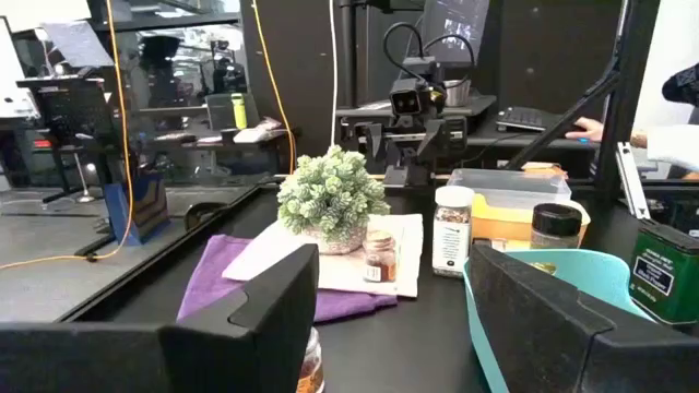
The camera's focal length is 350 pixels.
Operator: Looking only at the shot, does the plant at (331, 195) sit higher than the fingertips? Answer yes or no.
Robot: Yes.
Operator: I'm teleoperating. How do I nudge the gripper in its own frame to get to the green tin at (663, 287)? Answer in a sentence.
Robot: The displacement from the fingertips to the green tin at (663, 287) in the end-effector frame is 29.7 cm right, 14.4 cm down and 20.1 cm forward.
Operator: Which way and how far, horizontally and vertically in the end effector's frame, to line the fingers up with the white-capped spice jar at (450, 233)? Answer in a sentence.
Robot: The in-plane displacement from the gripper axis to the white-capped spice jar at (450, 233) amounts to 10.6 cm right and 12.5 cm down.
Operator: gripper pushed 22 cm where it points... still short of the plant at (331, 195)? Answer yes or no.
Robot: Yes.
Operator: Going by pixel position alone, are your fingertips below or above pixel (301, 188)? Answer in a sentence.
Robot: In the frame, the fingertips are below pixel (301, 188).
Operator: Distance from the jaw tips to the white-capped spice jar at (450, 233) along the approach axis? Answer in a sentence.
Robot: Depth-wise, along the approach, the white-capped spice jar at (450, 233) lies in front of the fingers by 28.8 cm.
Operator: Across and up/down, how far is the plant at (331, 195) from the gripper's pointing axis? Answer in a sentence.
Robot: The sideways and vertical offset from the gripper's axis to the plant at (331, 195) is 3.8 cm left and 8.8 cm down.
